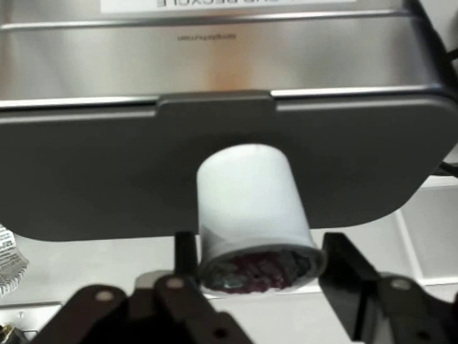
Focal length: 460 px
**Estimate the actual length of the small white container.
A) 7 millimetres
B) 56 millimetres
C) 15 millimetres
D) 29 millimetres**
B

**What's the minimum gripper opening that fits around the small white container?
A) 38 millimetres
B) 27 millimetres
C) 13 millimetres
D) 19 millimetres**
A

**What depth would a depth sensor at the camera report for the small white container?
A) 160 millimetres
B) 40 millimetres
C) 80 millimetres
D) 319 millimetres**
A

